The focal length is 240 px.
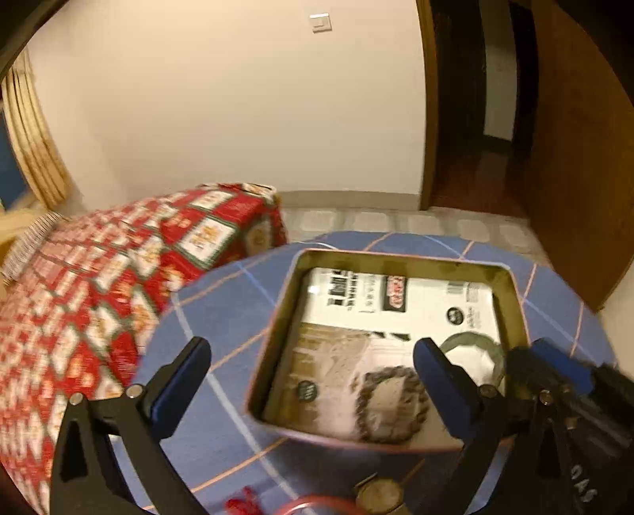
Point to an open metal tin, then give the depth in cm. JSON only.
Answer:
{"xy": [277, 317], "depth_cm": 17.8}

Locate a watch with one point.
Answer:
(379, 495)

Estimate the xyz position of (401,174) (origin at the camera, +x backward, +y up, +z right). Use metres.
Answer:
(-1.150, 0.504, 0.482)

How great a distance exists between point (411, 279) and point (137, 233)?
1.630ft

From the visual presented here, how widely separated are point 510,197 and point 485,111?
134.6 cm

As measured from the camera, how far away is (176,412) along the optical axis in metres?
0.068

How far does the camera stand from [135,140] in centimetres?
118.9

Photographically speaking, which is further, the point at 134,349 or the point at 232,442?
the point at 134,349

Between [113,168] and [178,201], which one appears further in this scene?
[113,168]

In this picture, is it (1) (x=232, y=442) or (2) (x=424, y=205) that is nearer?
(1) (x=232, y=442)

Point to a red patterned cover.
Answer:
(99, 293)

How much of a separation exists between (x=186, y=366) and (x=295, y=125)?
1244 millimetres

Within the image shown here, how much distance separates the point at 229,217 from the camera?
0.391 metres

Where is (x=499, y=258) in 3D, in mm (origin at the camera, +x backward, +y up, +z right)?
(-220, 13, 222)

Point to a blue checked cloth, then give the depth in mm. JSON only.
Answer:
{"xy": [222, 301], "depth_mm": 246}

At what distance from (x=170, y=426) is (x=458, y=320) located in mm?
225

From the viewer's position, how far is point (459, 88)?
5.299 feet

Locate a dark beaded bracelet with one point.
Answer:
(390, 404)

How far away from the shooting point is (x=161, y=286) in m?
0.288

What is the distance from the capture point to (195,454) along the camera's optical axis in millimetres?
142

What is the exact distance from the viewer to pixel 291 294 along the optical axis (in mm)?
204

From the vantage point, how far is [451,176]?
1516mm
